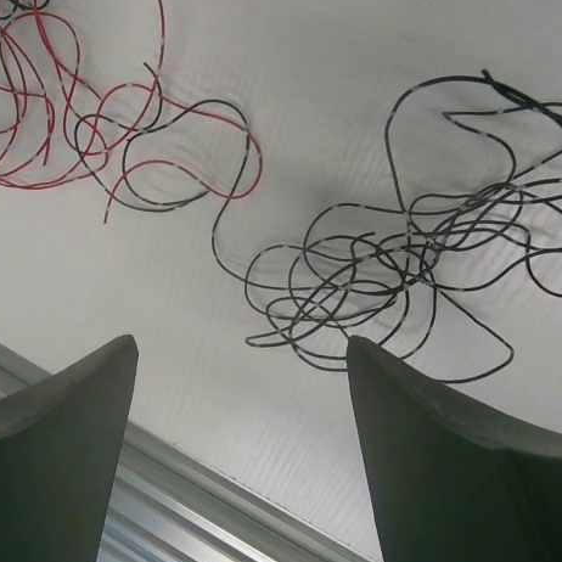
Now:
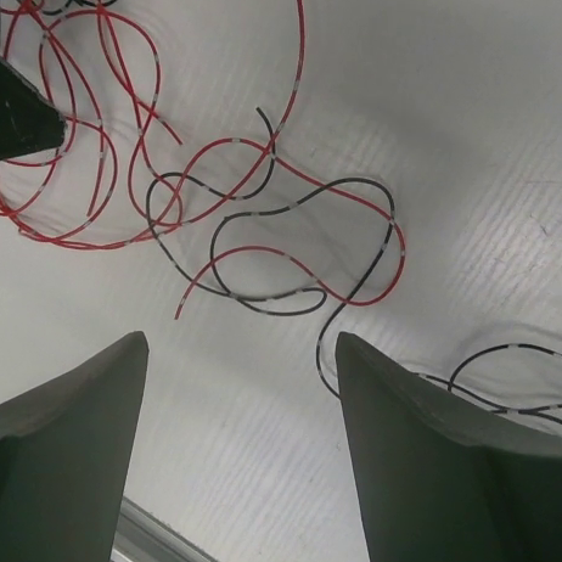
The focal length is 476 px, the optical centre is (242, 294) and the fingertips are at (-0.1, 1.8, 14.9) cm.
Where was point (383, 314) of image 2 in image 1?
[255, 203]
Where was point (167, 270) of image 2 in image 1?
[95, 189]
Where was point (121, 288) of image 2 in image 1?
[65, 209]
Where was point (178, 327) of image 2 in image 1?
[107, 231]
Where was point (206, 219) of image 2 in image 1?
[118, 146]
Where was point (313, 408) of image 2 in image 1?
[212, 286]
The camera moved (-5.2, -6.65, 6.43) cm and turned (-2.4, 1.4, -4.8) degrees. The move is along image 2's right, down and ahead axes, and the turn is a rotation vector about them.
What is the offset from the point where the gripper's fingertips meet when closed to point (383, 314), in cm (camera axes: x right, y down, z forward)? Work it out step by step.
In image 1: (255, 203)
Lens distortion: small
Corrected for the turn = (255, 203) rotated by (2.4, -1.4, 4.8) degrees = (252, 183)
Parallax in x = 252 - 383 = -131 px
Pixels from centre = 252 - 242 = 10 px
Depth = (focal length * move right - pixels from centre * move ahead) / parallax = (476 * (-5.2) - 10 * 6.43) / (-131) = (-2475.2 - 64.3) / (-131) = -2539.5 / (-131) = 19.4 cm
Right of the camera = (x - centre x) * depth / focal length = (383 - 242) * 19.4 / 476 = 5.7 cm
Down from the camera = (y - centre y) * depth / focal length = (314 - 294) * 19.4 / 476 = 0.8 cm
Offset = (right, down, depth) - fingertips = (5.7, 0.8, 19.4) - (-0.1, 1.8, 14.9) = (5.8, -1.0, 4.5) cm
Would the fingertips close on that exact spot? no
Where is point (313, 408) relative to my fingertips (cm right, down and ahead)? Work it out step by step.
In image 1: (212, 286)
Lens distortion: small
Corrected for the turn = (212, 286) rotated by (2.4, -1.4, 4.8) degrees = (202, 263)
Parallax in y = 263 - 408 = -145 px
Pixels from centre = 263 - 294 = -31 px
Depth = (focal length * move down - pixels from centre * move ahead) / parallax = (476 * (-6.65) - (-31) * 6.43) / (-145) = (-3165.4 - (-199.33)) / (-145) = -2966.07 / (-145) = 20.5 cm
Right of the camera = (x - centre x) * depth / focal length = (313 - 242) * 20.5 / 476 = 3.1 cm
Down from the camera = (y - centre y) * depth / focal length = (408 - 294) * 20.5 / 476 = 4.9 cm
Offset = (right, down, depth) - fingertips = (3.1, 4.9, 20.5) - (-0.1, 1.8, 14.9) = (3.2, 3.1, 5.6) cm
Would the fingertips close on that exact spot? no
